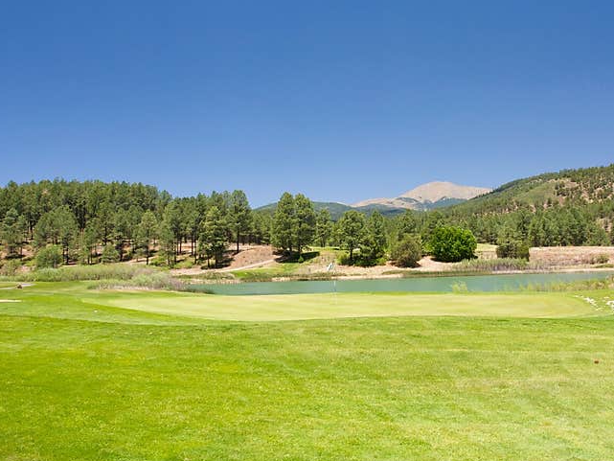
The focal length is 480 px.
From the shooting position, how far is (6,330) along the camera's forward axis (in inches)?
594

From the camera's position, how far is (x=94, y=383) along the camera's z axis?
9.72 meters

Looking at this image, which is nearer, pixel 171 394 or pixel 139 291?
pixel 171 394

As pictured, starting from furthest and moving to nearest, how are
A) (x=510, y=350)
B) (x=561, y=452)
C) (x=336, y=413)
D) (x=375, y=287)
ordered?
(x=375, y=287), (x=510, y=350), (x=336, y=413), (x=561, y=452)

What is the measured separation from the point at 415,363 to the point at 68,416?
7.62 m

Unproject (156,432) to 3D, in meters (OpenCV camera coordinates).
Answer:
(-2.18, 2.98, 7.38)

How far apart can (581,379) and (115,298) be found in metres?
25.6

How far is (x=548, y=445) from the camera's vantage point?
7.04 m

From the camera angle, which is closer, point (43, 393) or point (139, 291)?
point (43, 393)

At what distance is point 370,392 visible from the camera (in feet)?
32.4

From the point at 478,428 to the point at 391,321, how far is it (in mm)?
9251

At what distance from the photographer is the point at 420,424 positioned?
807 cm

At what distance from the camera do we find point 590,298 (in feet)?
84.7

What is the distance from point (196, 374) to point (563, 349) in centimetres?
980

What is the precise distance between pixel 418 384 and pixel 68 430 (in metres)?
6.66

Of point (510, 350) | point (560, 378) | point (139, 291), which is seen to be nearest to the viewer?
point (560, 378)

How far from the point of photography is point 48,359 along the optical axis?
11.5 meters

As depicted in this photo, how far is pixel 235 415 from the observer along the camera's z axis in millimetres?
8316

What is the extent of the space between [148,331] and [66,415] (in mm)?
8029

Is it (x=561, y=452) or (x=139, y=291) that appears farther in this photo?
(x=139, y=291)

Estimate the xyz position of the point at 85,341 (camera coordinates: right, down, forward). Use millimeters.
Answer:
(-6042, 3071, 13963)

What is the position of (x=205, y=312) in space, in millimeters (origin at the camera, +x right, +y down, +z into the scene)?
(-4585, 3801, 22700)

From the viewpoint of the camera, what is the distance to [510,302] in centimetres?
2497
